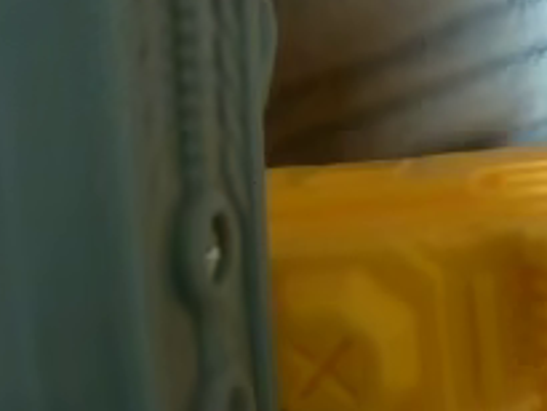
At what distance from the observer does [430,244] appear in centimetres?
6.9

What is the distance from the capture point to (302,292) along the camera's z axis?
70 mm

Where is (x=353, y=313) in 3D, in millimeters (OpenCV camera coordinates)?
(7, 9, 69)

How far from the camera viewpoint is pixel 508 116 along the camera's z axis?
0.381 ft

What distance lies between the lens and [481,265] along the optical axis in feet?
0.223

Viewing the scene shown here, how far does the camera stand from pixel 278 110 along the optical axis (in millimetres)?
121

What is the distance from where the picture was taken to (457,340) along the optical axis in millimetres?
68

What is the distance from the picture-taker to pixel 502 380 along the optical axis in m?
0.068

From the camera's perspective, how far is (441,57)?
4.55 inches

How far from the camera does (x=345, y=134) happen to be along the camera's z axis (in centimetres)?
12.0
